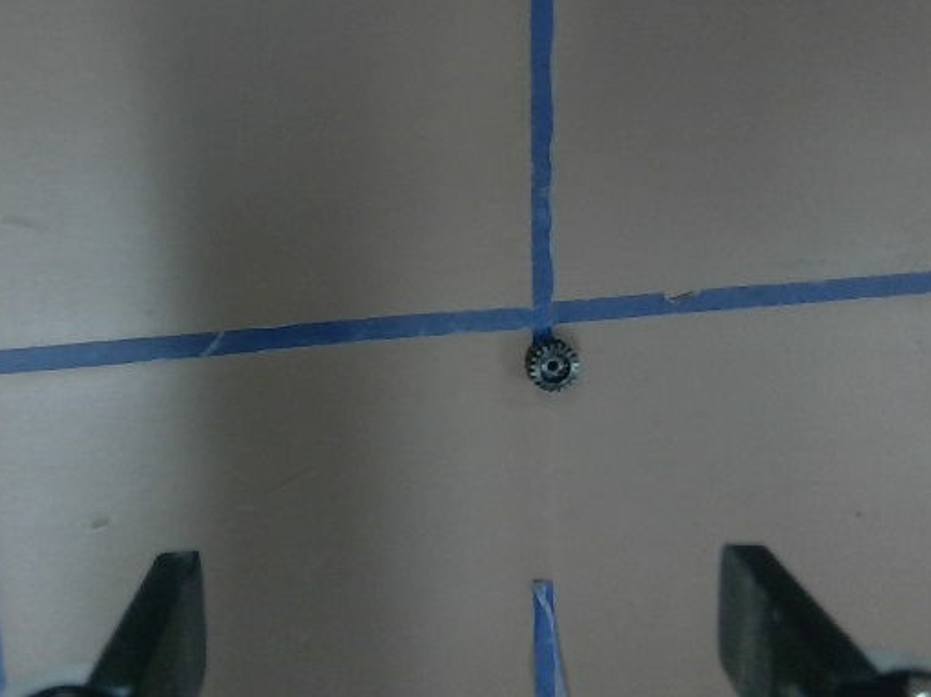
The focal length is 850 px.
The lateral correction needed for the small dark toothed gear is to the right.
